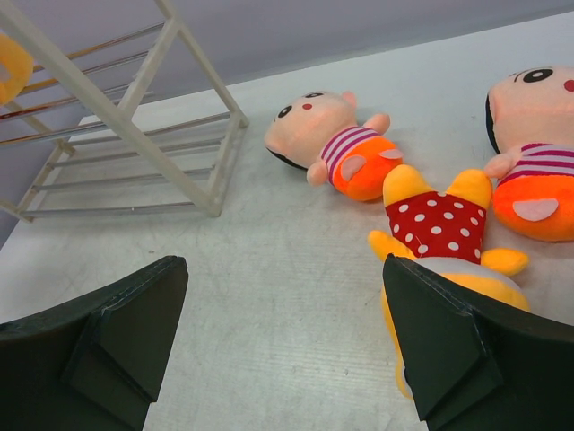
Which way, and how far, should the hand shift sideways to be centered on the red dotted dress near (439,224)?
13.7 cm right

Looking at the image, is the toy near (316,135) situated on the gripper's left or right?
right

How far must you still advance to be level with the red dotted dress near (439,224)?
10.8 cm

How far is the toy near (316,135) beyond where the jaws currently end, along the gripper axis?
24.7 cm

